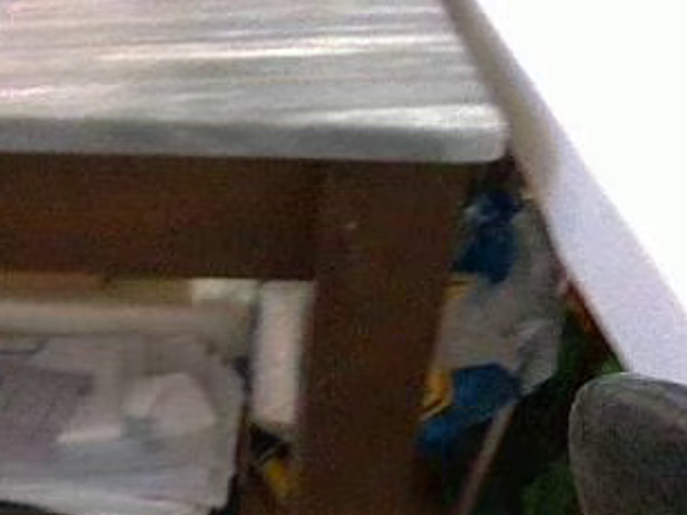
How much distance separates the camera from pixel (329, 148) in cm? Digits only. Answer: 35.4
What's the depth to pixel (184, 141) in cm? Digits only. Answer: 34.6
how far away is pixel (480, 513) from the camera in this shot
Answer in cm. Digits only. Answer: 107.6
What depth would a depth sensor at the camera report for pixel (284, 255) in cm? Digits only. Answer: 40.3
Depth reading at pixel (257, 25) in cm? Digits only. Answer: 43.0
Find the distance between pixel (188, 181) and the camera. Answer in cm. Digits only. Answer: 37.0
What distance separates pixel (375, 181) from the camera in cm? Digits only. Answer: 37.5
